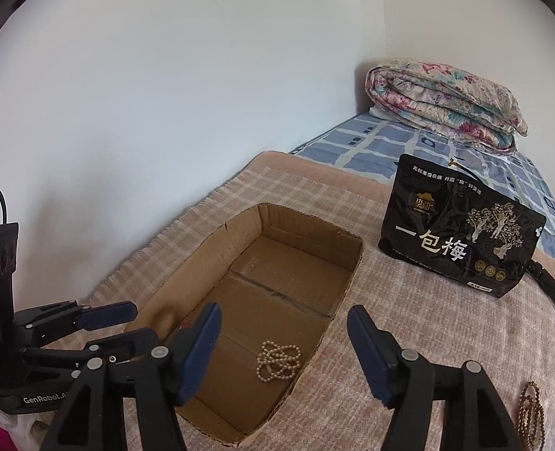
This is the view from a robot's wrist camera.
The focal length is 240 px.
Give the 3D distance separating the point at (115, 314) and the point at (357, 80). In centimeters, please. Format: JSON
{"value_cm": 113}
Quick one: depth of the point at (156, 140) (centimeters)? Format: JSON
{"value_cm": 35}
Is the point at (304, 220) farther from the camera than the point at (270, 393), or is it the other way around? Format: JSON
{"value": "point at (304, 220)"}
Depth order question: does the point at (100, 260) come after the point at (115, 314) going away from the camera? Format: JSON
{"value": true}
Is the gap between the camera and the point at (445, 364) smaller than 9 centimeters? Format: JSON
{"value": false}
